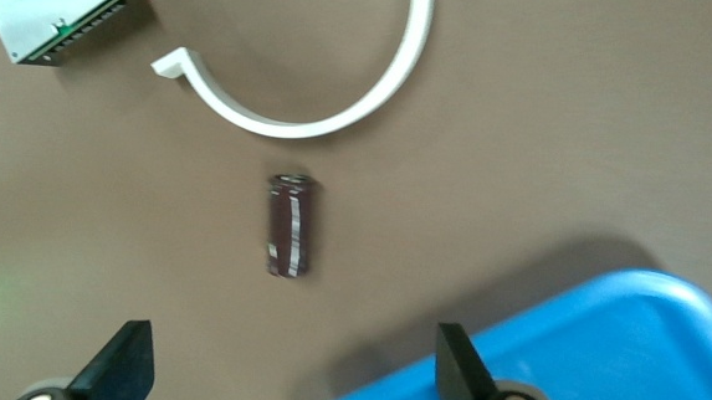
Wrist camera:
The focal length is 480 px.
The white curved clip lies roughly 153 mm from the fingertips.
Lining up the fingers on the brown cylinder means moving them 10 mm to the left and 14 mm up.
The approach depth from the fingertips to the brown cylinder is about 139 mm.
